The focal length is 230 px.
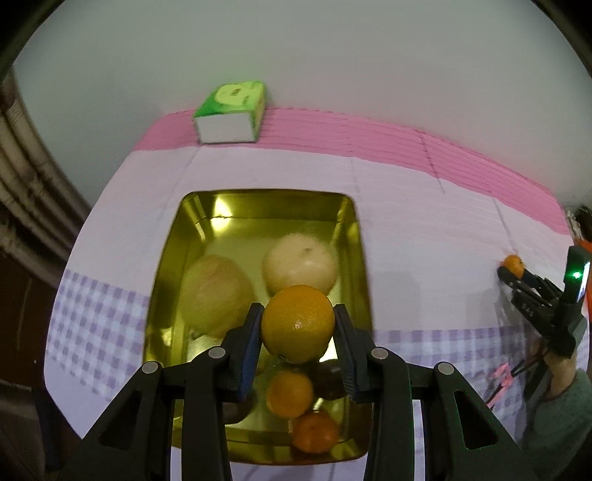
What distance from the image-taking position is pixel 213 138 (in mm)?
309

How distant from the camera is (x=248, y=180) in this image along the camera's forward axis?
11.04 inches

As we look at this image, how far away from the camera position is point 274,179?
0.28 metres

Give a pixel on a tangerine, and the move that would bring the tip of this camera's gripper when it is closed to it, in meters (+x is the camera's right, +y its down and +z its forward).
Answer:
(315, 432), offset (0.014, 0.100, -0.002)

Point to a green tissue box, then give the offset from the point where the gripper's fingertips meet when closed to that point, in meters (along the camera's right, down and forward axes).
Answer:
[231,111], offset (-0.093, -0.233, 0.140)

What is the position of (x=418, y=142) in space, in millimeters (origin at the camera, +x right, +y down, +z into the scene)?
(229, -203, 348)

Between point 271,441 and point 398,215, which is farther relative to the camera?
point 398,215

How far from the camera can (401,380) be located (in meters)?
0.06

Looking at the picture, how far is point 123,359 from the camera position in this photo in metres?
0.17

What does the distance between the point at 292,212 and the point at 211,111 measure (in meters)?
0.20

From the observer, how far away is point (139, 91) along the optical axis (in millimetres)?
317

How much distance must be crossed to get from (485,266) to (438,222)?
0.324 ft

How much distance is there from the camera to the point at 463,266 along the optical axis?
235 millimetres

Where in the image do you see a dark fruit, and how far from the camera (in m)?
(331, 377), 0.158 m

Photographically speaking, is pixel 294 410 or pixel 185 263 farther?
pixel 185 263

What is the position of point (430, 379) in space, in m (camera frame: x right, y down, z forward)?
(0.048, 0.046, 0.062)

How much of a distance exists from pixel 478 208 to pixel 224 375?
41.0cm

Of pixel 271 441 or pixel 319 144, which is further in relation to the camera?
pixel 319 144

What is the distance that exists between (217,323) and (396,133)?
0.42 meters

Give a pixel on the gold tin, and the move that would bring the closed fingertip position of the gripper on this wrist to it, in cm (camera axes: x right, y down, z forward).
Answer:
(259, 202), offset (-3.7, -8.3, 9.2)

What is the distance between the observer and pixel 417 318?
0.666 feet
